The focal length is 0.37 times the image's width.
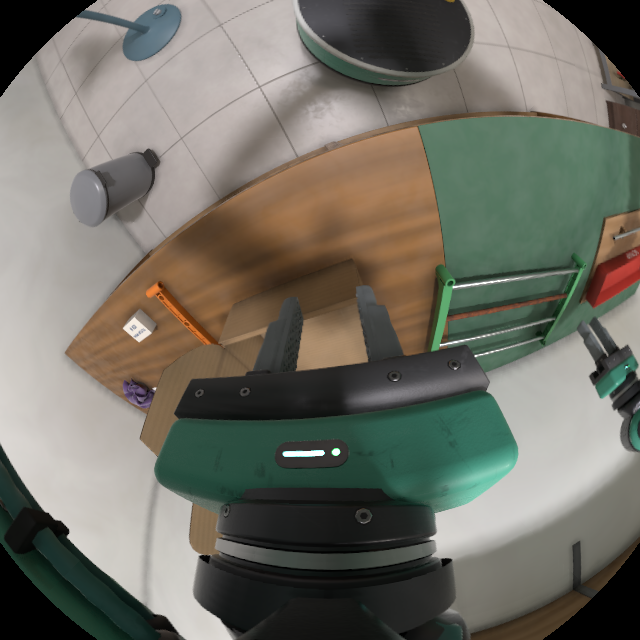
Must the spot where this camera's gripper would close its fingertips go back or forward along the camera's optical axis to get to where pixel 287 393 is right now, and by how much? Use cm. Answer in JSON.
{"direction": "back", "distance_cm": 9.1}

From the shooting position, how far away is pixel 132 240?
0.981 metres

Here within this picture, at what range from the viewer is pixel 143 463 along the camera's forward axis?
0.709 meters

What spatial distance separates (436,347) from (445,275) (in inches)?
6.28

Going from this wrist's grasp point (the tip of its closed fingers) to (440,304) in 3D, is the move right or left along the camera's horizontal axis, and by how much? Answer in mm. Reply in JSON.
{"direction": "right", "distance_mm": 179}

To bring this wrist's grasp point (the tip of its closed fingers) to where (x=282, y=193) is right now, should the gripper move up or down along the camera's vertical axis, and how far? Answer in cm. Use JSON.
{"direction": "up", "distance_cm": 13.9}

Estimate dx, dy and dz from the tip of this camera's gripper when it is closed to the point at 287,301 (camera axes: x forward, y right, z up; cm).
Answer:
(-0.8, -2.8, 0.1)

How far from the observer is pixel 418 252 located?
30.5 cm

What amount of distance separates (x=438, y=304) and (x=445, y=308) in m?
0.013

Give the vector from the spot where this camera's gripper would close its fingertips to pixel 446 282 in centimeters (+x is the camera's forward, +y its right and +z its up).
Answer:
(12.8, 17.0, 4.1)

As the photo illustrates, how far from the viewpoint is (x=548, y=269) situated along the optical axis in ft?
0.995

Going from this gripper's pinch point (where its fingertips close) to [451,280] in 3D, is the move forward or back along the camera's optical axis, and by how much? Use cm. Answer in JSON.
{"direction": "forward", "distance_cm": 12.6}

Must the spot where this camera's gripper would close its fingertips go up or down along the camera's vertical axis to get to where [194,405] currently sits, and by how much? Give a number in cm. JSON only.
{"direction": "down", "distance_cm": 4.3}

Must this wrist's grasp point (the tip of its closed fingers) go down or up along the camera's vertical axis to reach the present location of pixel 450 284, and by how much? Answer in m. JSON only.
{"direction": "up", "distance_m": 0.039}

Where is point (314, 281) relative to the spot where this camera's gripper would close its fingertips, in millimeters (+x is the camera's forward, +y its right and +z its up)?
(146, -14, 40)

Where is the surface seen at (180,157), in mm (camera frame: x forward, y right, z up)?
(742, -624, 727)

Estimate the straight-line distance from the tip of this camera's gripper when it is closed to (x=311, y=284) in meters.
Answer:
0.149

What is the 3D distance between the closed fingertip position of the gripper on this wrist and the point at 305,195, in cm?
16.4

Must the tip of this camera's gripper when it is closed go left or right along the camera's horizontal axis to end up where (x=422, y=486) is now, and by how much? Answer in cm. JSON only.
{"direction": "right", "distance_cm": 1.7}
